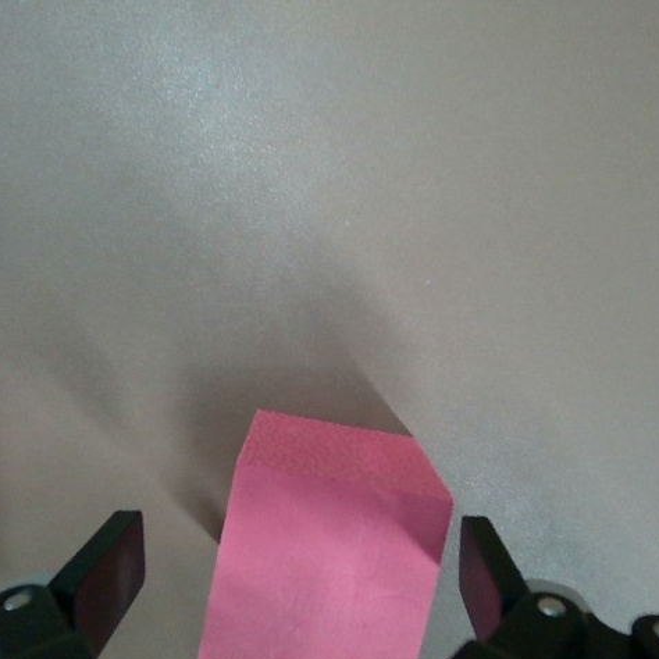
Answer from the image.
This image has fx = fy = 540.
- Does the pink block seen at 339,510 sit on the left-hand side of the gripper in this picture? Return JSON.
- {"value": false}
